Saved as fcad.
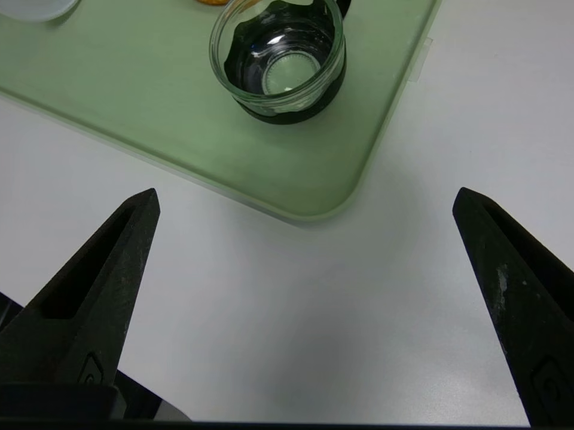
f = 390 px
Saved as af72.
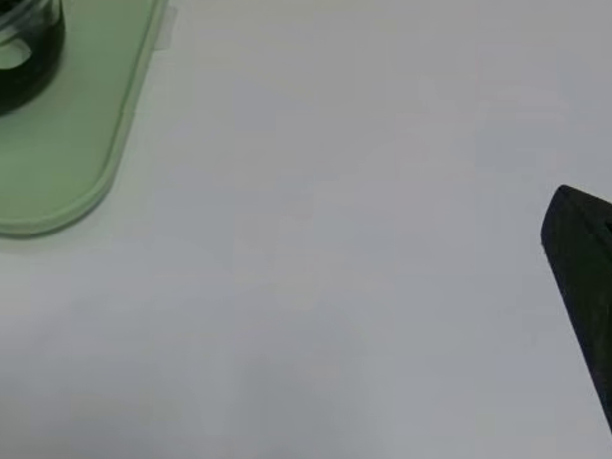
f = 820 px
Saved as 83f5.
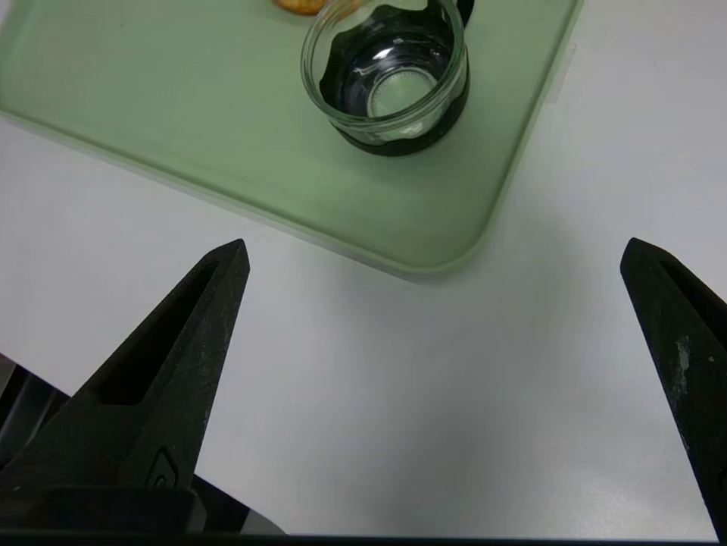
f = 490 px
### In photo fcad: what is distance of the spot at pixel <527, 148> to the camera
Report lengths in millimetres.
227

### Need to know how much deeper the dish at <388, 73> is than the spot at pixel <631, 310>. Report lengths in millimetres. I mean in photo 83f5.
54

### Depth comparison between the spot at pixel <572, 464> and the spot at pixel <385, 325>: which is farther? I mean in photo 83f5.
spot at pixel <385, 325>

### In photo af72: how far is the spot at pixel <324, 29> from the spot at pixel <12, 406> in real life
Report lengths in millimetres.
208

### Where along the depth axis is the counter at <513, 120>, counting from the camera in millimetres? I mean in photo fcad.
231

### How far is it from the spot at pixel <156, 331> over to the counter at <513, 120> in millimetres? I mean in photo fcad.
259

